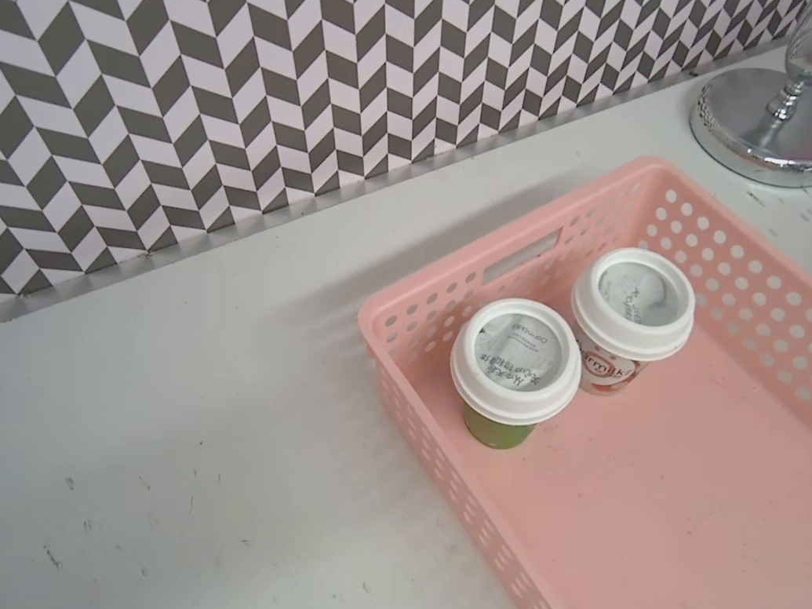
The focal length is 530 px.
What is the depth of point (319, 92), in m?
0.420
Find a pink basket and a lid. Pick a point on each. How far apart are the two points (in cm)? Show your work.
Pink basket: at (788, 501), depth ≈ 33.6 cm
Lid: at (516, 358), depth ≈ 30.1 cm
Offset in the image plane ≈ 19.9 cm
Depth offset = 33.6 − 30.1 = 3.5 cm
Straight-line distance = √(offset in the image plane² + depth offset²) = √(19.9² + 3.5²) = 20.2 cm
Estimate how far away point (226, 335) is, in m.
0.396
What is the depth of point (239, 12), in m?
0.352
